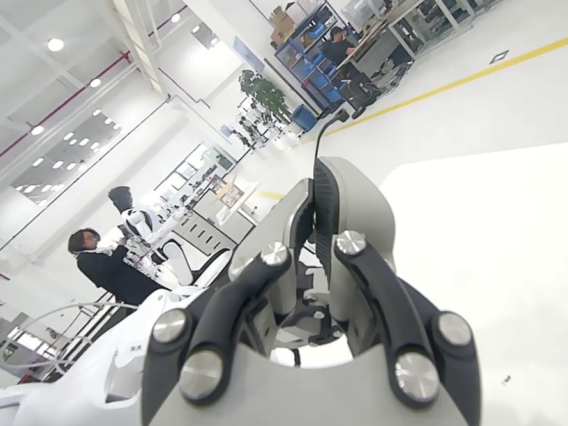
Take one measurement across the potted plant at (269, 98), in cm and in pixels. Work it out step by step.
Physical size ≈ 124.3 cm
Opposite edges: (241, 73), (289, 115)
Apparent size = √((289 - 241)² + (115 - 73)²) = 64 px
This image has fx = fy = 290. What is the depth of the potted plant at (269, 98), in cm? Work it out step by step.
Distance = focal length · physical size / apparent size = 290 · 124.3 / 64 = 563.2 cm
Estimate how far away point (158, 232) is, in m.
2.656
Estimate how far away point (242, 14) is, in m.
4.362
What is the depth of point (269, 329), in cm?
8.5
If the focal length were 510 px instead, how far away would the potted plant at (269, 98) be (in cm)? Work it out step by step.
Distance = focal length · physical size / apparent size = 510 · 124.3 / 64 = 990.5 cm
